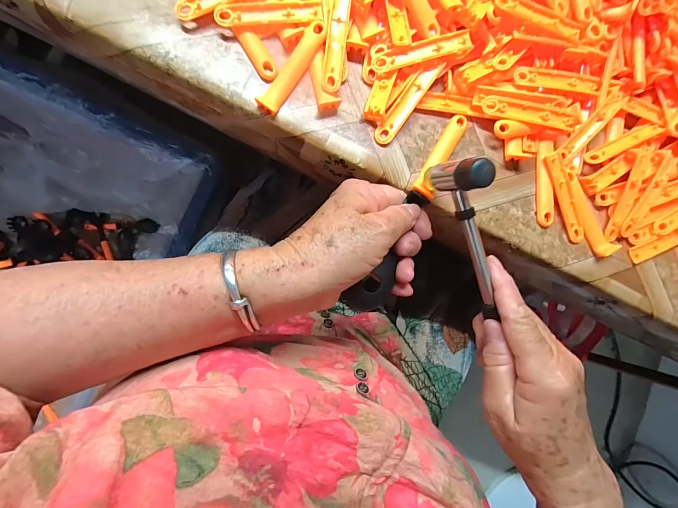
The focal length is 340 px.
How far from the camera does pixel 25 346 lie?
0.168m

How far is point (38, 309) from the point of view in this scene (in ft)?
0.560

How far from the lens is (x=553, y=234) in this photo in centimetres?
27.7

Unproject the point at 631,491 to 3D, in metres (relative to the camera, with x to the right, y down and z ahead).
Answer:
(0.994, 0.807, 1.142)

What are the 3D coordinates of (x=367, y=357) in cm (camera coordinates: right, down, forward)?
(2.5, 9.3, 30.2)

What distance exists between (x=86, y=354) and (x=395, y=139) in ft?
0.791

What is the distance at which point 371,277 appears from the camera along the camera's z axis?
0.776ft

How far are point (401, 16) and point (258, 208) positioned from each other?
0.230 metres

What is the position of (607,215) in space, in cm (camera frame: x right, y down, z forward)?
(22.7, -3.3, 28.4)

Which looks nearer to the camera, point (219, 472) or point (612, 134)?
point (219, 472)

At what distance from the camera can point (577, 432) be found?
207 mm

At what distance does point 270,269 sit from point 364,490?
0.136 m

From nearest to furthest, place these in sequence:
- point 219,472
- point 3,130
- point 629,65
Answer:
1. point 219,472
2. point 629,65
3. point 3,130

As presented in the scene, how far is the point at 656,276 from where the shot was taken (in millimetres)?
294

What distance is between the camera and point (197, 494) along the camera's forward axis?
5.69 inches

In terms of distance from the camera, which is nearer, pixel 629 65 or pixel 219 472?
pixel 219 472

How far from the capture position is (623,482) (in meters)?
1.154

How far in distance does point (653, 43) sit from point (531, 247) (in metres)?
0.189

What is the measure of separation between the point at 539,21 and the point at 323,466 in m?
0.333

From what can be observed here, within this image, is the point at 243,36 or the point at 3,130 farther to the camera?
the point at 3,130

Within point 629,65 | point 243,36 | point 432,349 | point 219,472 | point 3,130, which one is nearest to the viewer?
point 219,472

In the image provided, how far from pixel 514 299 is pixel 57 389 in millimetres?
279

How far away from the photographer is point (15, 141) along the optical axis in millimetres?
572
